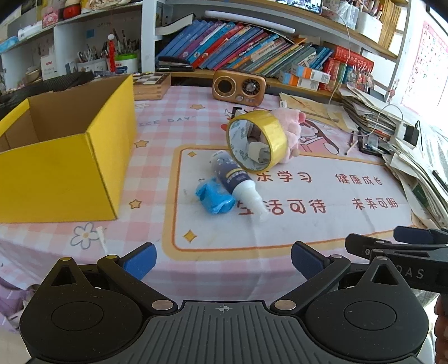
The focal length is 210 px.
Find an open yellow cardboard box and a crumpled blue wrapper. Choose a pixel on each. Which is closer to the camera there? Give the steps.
Open yellow cardboard box: pixel (65, 174), depth ~ 15.8 cm
Crumpled blue wrapper: pixel (214, 197), depth ~ 23.6 cm
Compare the depths: 15.8 < 23.6
Answer: open yellow cardboard box
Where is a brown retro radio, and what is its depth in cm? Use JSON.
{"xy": [239, 88], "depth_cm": 48.0}
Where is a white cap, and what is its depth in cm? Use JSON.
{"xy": [247, 192], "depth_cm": 24.6}
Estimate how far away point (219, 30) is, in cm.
53.6
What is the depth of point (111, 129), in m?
0.205
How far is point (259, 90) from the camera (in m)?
0.477
